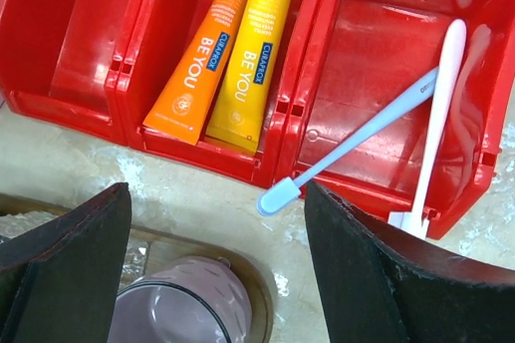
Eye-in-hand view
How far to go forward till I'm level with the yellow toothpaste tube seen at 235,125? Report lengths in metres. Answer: 0.134
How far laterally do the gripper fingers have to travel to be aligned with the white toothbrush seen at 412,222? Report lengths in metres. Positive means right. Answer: +0.124
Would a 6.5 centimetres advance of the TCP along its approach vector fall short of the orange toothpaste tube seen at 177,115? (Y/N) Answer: Y
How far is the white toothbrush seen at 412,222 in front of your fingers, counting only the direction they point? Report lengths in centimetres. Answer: 3.8
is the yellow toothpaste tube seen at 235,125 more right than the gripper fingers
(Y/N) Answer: Y
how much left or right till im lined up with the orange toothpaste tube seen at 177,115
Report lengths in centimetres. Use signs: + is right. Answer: -3.1
